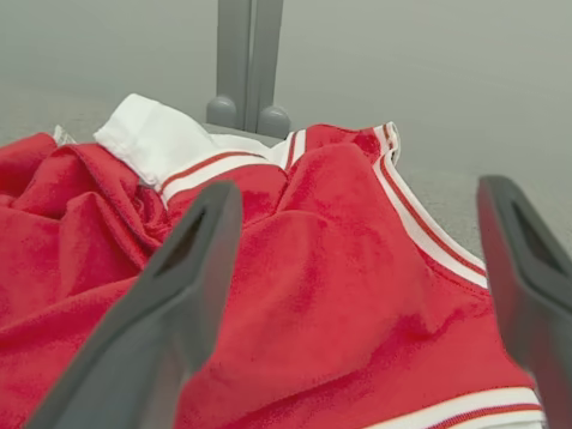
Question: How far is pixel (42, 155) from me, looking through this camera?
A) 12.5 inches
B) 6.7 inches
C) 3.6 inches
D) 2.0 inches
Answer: A

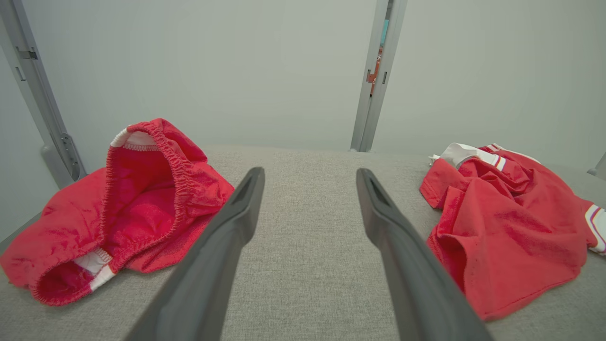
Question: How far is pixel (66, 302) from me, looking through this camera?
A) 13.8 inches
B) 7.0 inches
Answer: B

